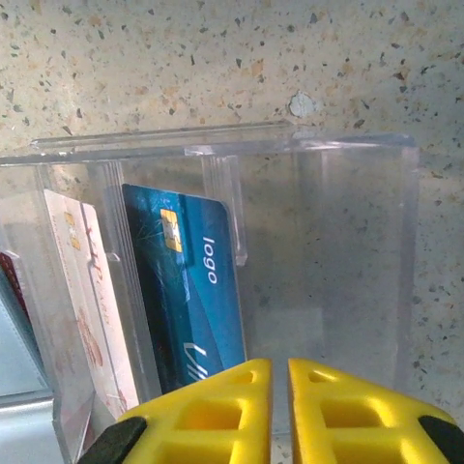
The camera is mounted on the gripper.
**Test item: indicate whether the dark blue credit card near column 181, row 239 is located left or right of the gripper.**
left

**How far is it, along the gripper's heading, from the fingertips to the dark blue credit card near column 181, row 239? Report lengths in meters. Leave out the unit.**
0.015

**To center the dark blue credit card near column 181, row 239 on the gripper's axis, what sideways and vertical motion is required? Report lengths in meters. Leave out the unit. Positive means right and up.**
-0.024, 0.030

